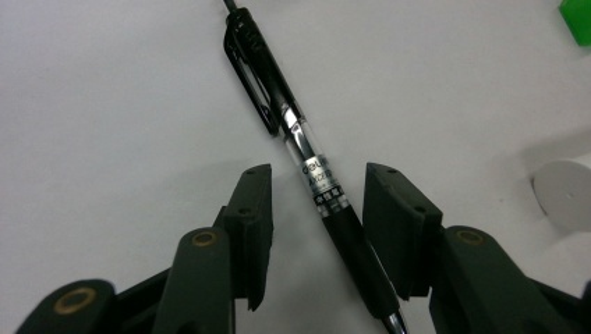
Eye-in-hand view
I'd like the distance from the camera to the point at (133, 234).
Answer: 11.6 centimeters
I'd like the distance from the camera to the point at (317, 39).
Answer: 13.3 centimeters
I'd like the distance from the camera to the point at (361, 316).
Answer: 11.4 centimeters
I'd like the distance from the camera to the point at (526, 36).
Answer: 13.8 centimeters
I'd like the distance from the camera to the point at (84, 27).
Answer: 13.0 centimeters
I'd like the distance from the camera to the point at (409, 205).
Answer: 7.1 centimeters
So how far away from us is the point at (130, 290) in this picture?
Answer: 6.1 centimeters
